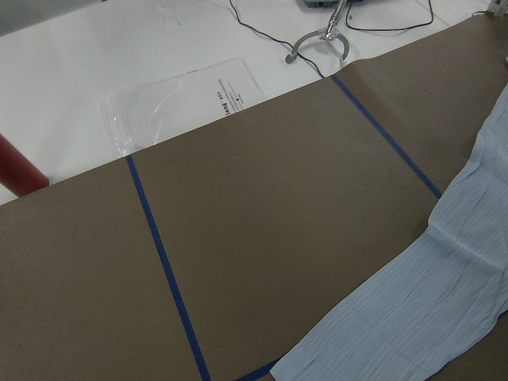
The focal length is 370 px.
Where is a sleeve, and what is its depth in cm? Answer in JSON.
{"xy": [429, 309], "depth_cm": 46.2}
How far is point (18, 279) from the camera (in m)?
0.52
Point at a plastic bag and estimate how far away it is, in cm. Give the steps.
Location: (175, 95)
Edge pixels: (107, 129), (252, 74)
Span in the image = √((252 − 107)² + (129 − 74)²) = 155 px
Real span ≈ 33.2 cm
Distance = focal length × real span / span in the image = 370 × 33.2 / 155 = 79.3 cm
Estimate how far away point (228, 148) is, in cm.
60.4
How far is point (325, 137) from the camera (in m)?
0.60
